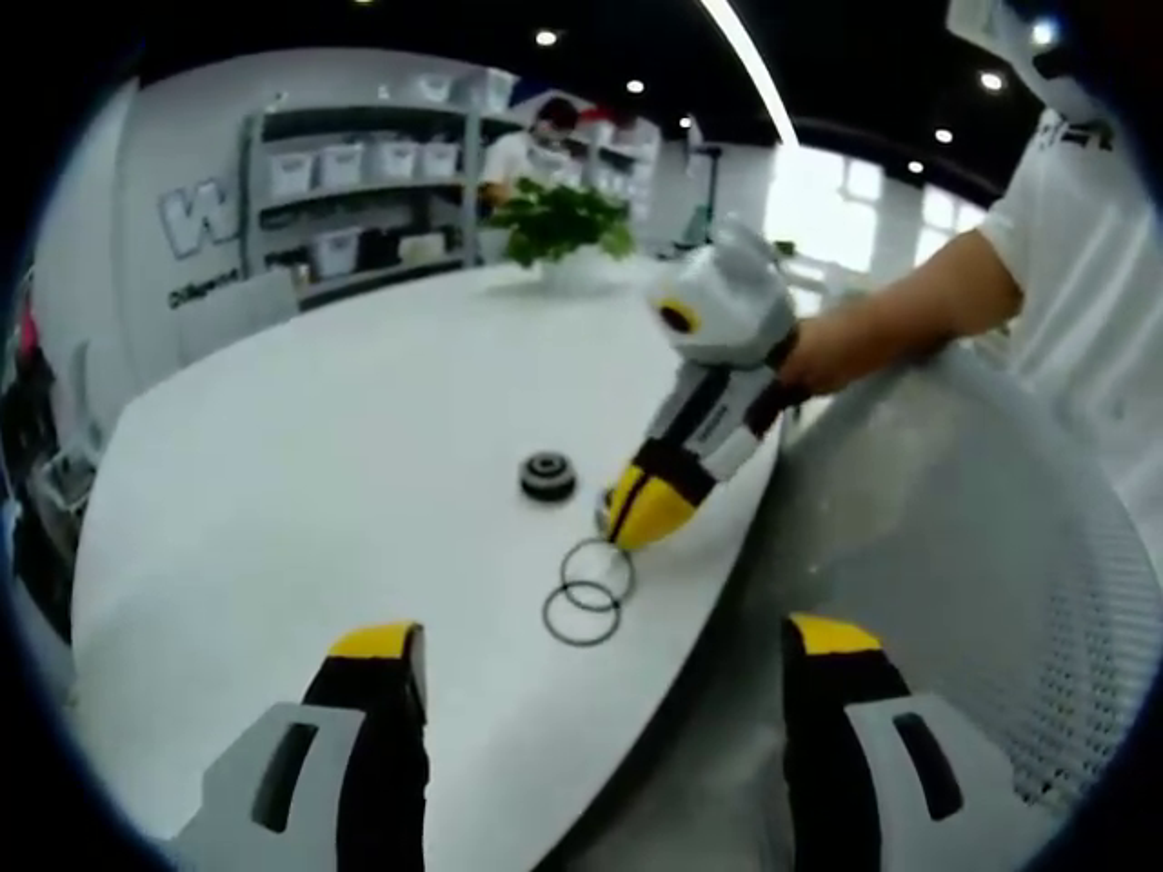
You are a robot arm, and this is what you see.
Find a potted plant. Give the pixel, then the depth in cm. 560,218, 77.4 centimetres
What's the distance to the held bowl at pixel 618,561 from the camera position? I'd need a view that shows the held bowl, and this one doesn't.
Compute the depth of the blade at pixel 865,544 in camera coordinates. I can't tell, because I don't see any blade.
